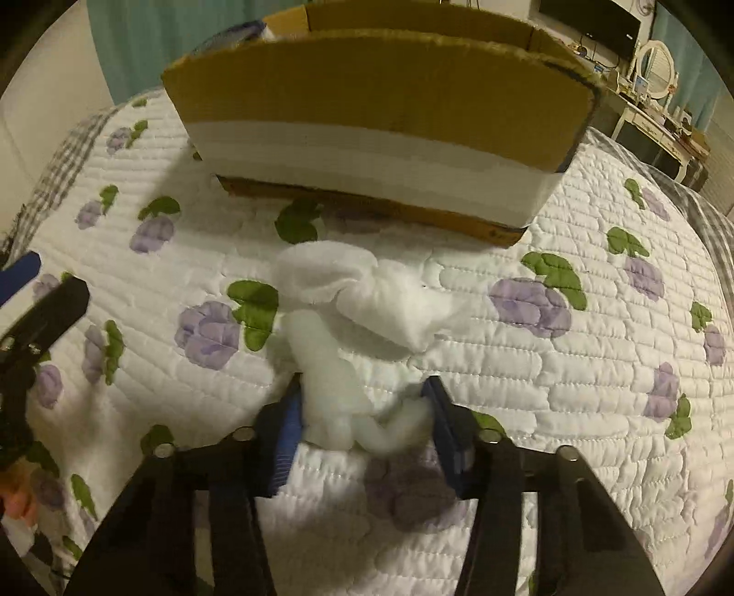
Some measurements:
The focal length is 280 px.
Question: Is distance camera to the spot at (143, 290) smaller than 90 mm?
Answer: no

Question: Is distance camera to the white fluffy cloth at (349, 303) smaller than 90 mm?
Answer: no

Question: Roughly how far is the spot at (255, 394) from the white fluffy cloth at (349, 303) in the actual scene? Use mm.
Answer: 63 mm

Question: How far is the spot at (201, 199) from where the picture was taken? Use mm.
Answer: 187 mm

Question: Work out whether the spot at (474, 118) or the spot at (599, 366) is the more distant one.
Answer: the spot at (599, 366)

